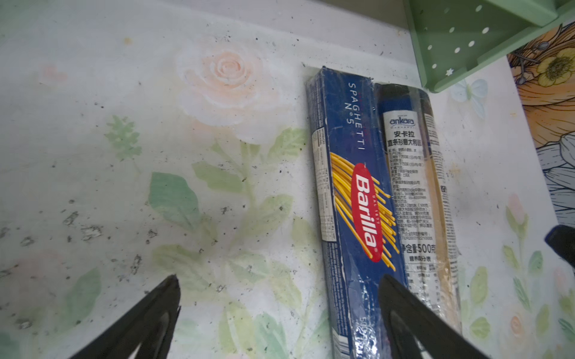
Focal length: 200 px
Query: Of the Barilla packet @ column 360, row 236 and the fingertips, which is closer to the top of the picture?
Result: the Barilla packet @ column 360, row 236
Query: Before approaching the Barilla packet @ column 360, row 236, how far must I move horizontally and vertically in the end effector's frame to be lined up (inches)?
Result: 2.7 inches to the right, 1.5 inches down
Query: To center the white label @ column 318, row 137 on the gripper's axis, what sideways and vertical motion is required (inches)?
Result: 1.4 inches to the right, 1.2 inches up
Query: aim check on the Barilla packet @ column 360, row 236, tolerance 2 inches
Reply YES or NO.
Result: NO
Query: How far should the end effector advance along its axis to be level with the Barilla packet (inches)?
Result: 2.9 inches
